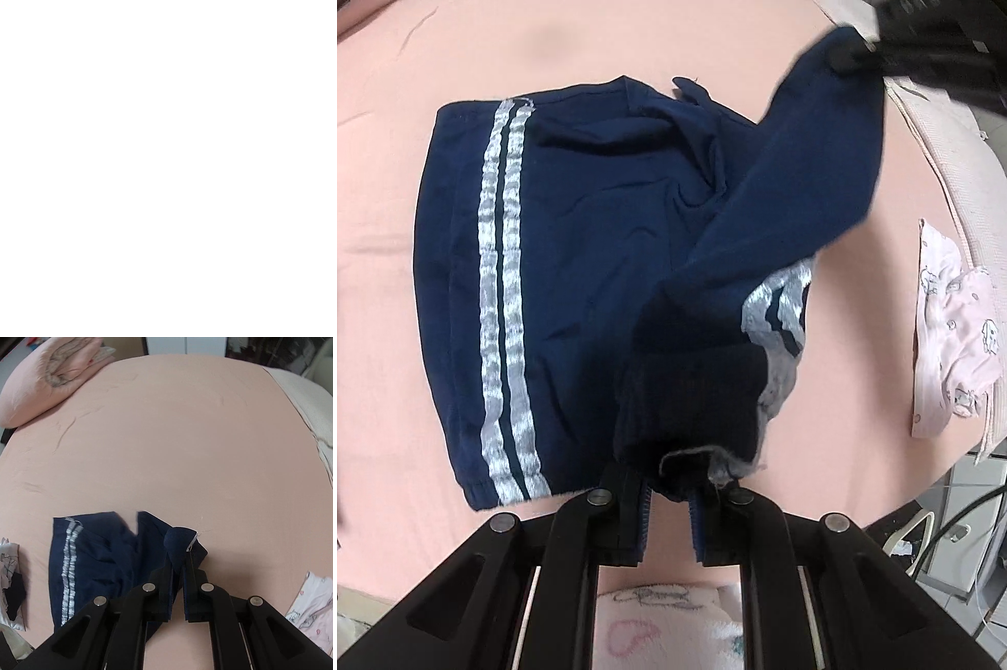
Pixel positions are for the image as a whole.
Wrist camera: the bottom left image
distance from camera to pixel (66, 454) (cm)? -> 35.5 cm.
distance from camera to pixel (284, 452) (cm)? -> 28.2 cm.
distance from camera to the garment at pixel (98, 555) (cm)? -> 23.2 cm.
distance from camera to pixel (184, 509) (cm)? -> 25.5 cm.
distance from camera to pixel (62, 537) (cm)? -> 25.5 cm.
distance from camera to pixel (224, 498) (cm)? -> 25.5 cm.
